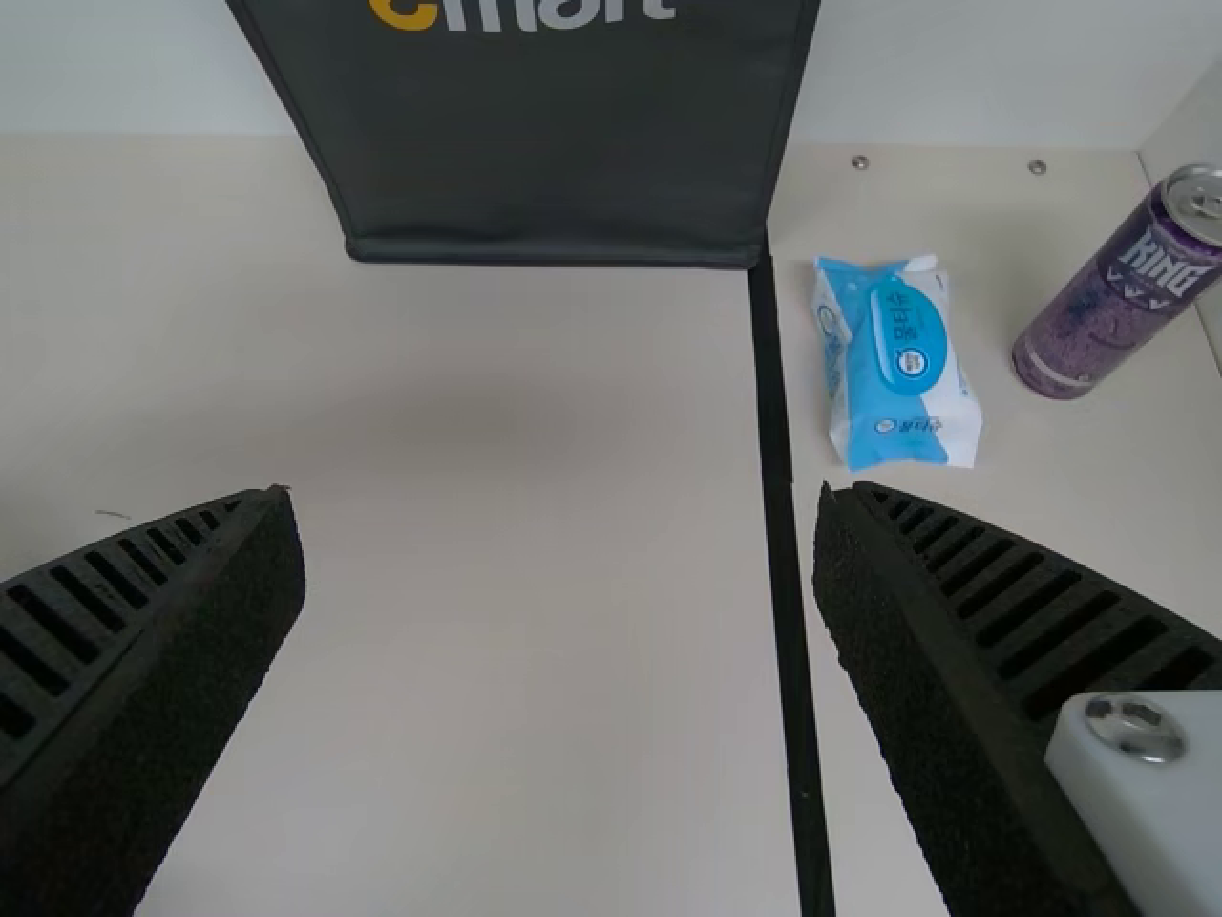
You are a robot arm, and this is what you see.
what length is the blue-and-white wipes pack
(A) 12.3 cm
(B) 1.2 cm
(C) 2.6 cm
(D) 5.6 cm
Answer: A
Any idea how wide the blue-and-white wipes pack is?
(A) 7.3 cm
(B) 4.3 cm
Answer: A
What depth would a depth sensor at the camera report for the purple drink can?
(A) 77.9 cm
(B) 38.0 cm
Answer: B
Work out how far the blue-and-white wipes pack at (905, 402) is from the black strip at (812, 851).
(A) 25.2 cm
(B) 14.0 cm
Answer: A
